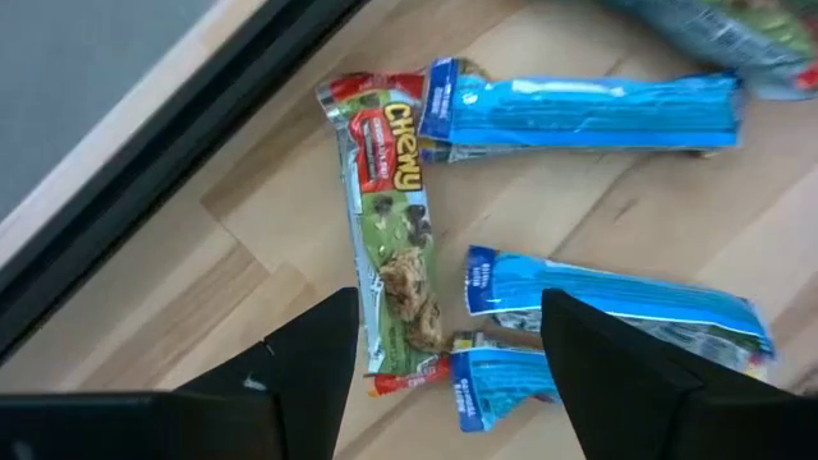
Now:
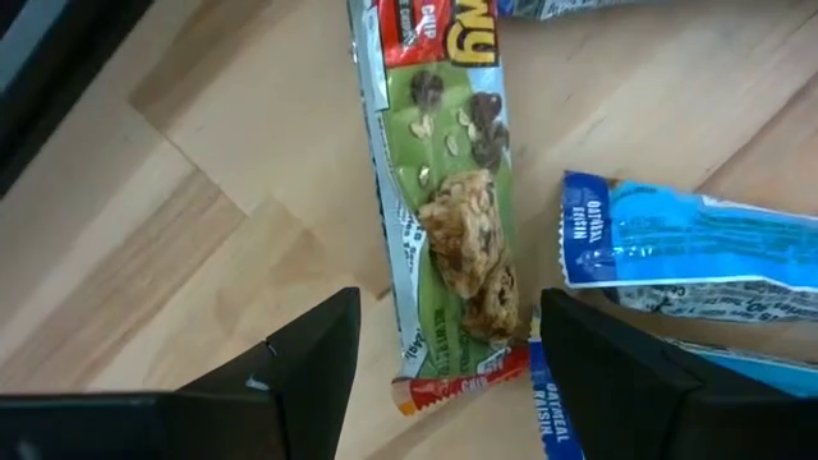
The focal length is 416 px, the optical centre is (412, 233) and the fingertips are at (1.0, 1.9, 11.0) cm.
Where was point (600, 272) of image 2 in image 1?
[487, 305]
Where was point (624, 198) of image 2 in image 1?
[500, 262]
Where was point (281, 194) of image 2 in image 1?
[293, 260]
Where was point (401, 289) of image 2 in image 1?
[369, 316]
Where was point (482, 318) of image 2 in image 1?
[418, 334]
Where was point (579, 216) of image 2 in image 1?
[477, 273]
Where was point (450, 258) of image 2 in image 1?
[397, 297]
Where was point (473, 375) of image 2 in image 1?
[414, 374]
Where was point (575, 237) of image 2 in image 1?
[474, 285]
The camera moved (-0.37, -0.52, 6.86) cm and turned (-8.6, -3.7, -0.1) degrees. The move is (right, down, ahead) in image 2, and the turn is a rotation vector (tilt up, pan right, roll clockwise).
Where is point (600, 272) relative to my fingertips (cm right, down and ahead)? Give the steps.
Same point in image 1: (487, 305)
Lens distortion: small
Corrected for the turn = (487, 305) rotated by (8.6, 3.7, 0.1) degrees = (514, 243)
Shift in x = 514 − 600 = -86 px
Pixels from centre = 514 − 412 = 102 px
Depth = (focal length × move right − pixels from centre × move ahead) ÷ shift = (416 × (-0.37) − 102 × 6.86) ÷ (-86) = (-153.92 − 699.72) ÷ (-86) = -853.64 ÷ (-86) = 9.9 cm
Right of the camera = (x − centre x) × depth ÷ focal length = (600 − 412) × 9.9 ÷ 416 = 4.5 cm
Down from the camera = (y − centre y) × depth ÷ focal length = (272 − 233) × 9.9 ÷ 416 = 0.9 cm
Offset = (right, down, depth) − fingertips = (4.5, 0.9, 9.9) − (1.0, 1.9, 11.0) = (3.5, -1.0, -1.1) cm
Between the fingers? maybe
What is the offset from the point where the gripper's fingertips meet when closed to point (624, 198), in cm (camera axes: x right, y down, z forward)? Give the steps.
Same point in image 1: (500, 262)
Lens distortion: small
Corrected for the turn = (500, 262) rotated by (8.6, 3.7, 0.1) degrees = (529, 200)
Shift in x = 529 − 624 = -95 px
Pixels from centre = 529 − 412 = 117 px
Depth = (focal length × move right − pixels from centre × move ahead) ÷ shift = (416 × (-0.37) − 117 × 6.86) ÷ (-95) = (-153.92 − 802.62) ÷ (-95) = -956.54 ÷ (-95) = 10.1 cm
Right of the camera = (x − centre x) × depth ÷ focal length = (624 − 412) × 10.1 ÷ 416 = 5.1 cm
Down from the camera = (y − centre y) × depth ÷ focal length = (198 − 233) × 10.1 ÷ 416 = -0.8 cm
Offset = (right, down, depth) − fingertips = (5.1, -0.8, 10.1) − (1.0, 1.9, 11.0) = (4.1, -2.7, -0.9) cm
Between the fingers? no
